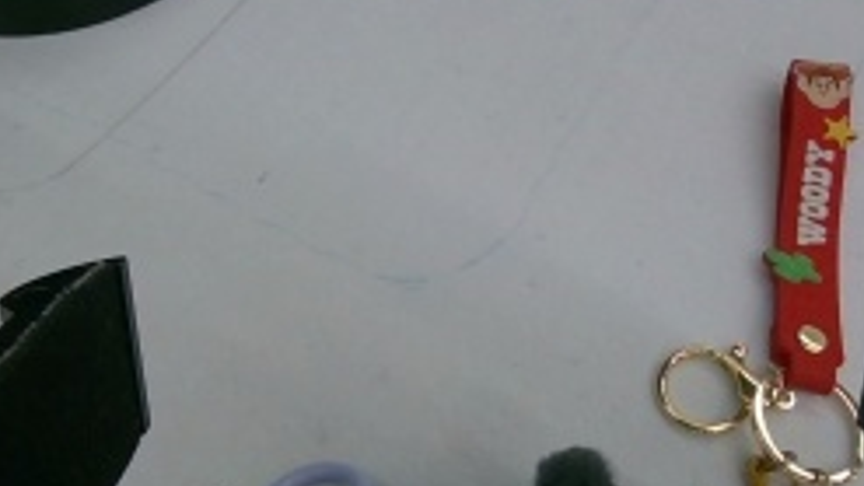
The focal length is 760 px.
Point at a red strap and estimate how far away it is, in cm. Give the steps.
Position in the image: (820, 134)
Endpoints: (776, 225), (839, 229)
Size in the image = √((839 − 776)² + (229 − 225)²) = 63 px
Physical size ≈ 1.7 cm
Distance from the camera = focal length × physical size ÷ size in the image = 760 × 1.7 ÷ 63 = 20.5 cm
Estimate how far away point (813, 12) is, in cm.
26.2
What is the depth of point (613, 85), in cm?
24.8
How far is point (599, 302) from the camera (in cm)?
20.7
